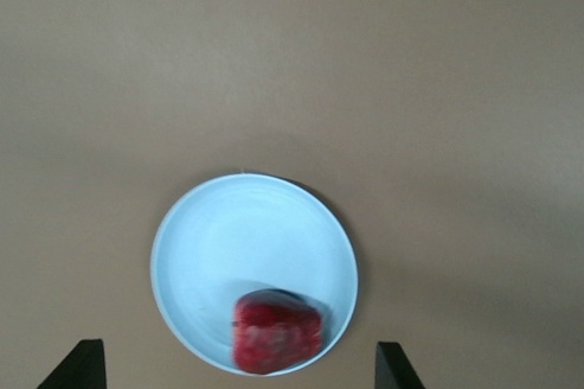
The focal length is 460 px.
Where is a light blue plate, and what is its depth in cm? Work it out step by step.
Pixel: (245, 234)
Edge pixels: (151, 274), (357, 274)
Size in pixels = 357 − 151 = 206 px
Real size ≈ 19.5 cm
Distance from the camera = focal length × real size / size in pixels = 460 × 19.5 / 206 = 43.5 cm
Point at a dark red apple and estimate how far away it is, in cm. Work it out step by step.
Pixel: (277, 326)
Edge pixels: (233, 332), (321, 332)
Size in pixels = 321 − 233 = 88 px
Real size ≈ 7.9 cm
Distance from the camera = focal length × real size / size in pixels = 460 × 7.9 / 88 = 41.3 cm
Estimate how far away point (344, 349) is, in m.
0.446
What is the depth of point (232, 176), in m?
0.418
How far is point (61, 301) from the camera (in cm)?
49.6
